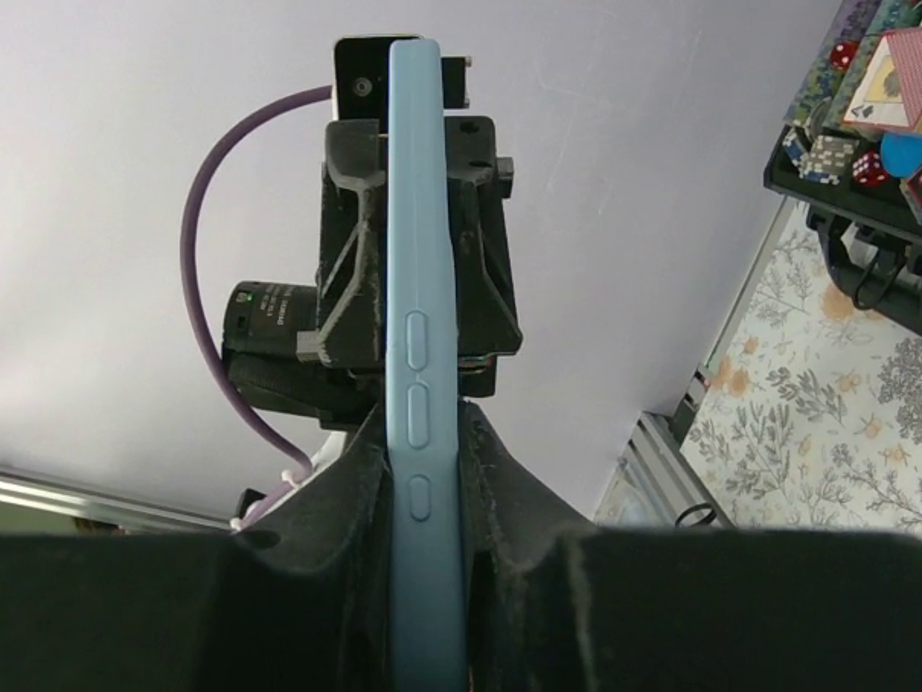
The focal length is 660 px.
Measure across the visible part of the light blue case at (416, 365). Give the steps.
True size ≈ 1.2 cm
Endpoints: (386, 366), (456, 364)
Size in the image = √((456 - 386)² + (366 - 364)²) = 70 px
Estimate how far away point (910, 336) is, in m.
0.463
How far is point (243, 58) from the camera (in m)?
0.665
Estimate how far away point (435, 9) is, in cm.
65.2
